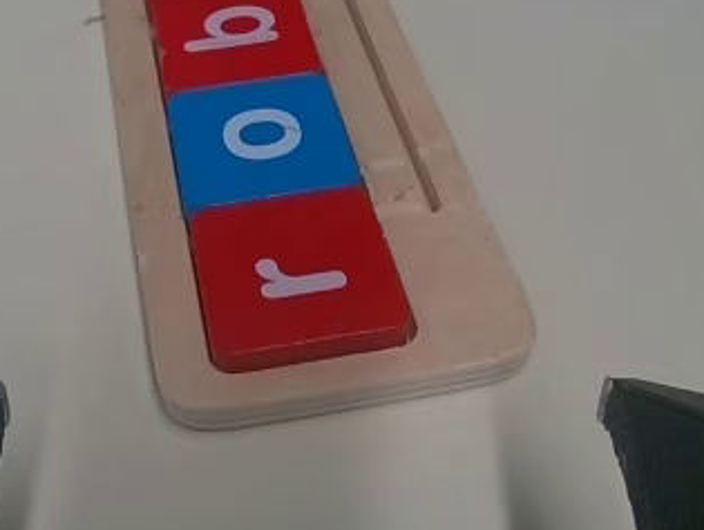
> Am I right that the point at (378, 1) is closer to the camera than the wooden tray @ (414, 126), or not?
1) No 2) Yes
1
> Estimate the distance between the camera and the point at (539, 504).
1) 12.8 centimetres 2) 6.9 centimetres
1
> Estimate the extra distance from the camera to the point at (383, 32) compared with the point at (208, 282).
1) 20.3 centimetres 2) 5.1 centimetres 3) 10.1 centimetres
2
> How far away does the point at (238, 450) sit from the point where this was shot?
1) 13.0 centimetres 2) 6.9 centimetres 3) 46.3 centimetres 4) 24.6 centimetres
1
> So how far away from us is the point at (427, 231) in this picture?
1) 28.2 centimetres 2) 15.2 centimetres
2
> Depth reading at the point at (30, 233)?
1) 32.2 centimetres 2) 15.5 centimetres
2
